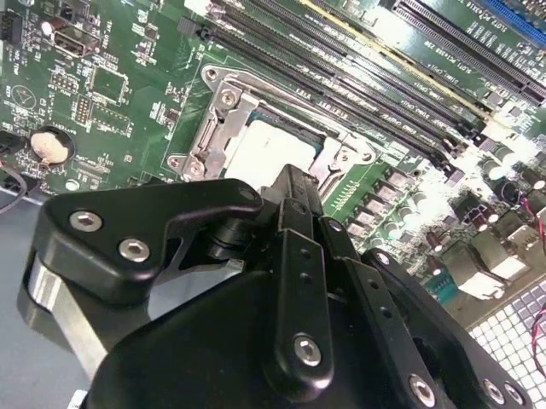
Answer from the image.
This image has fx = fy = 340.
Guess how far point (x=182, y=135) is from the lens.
The camera is separated from point (x=182, y=135) by 18.9 centimetres.
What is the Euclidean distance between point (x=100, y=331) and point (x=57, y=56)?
The distance separating point (x=100, y=331) and point (x=57, y=56) is roughly 16.0 centimetres.
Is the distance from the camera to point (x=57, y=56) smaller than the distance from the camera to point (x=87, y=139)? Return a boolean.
True
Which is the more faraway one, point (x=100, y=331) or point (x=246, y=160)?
In terms of distance to the camera, between point (x=100, y=331) and point (x=246, y=160) the larger belongs to point (x=246, y=160).
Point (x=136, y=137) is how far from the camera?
The camera sees point (x=136, y=137) at a depth of 19.1 centimetres.
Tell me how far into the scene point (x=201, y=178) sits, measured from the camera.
The camera sees point (x=201, y=178) at a depth of 19.8 centimetres.
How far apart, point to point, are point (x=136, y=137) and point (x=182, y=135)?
distance from point (x=136, y=137) to point (x=182, y=135) is roughly 2.7 centimetres
